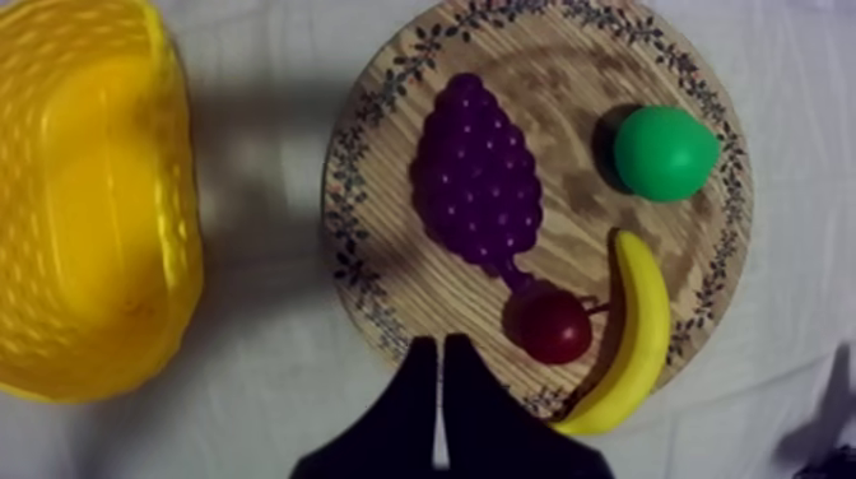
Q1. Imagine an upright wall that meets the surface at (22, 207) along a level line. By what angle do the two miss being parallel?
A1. Around 15 deg

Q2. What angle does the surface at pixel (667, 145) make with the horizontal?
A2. Around 30 deg

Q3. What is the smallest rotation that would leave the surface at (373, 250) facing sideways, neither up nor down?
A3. Around 83 deg

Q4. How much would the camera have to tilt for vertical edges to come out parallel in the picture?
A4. Around 82 deg

